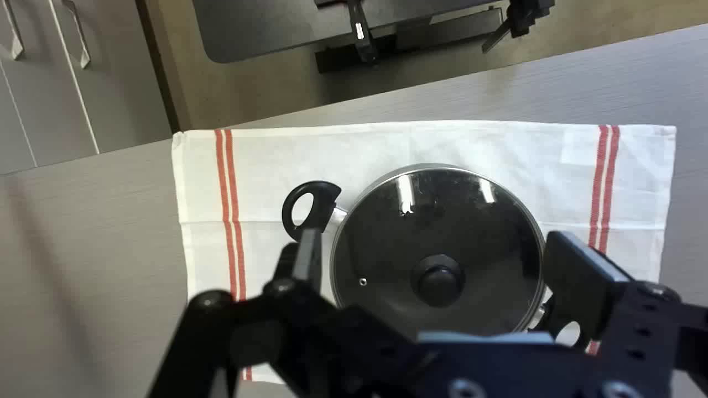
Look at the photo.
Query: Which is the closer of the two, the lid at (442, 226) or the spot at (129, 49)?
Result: The lid at (442, 226)
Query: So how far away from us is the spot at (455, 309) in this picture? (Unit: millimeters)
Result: 487 mm
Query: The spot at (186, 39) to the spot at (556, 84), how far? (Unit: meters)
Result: 1.333 m
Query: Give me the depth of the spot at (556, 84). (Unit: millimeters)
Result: 521 mm
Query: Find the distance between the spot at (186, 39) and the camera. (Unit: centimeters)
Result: 144.6 cm
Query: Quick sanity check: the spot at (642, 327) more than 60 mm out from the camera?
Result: Yep
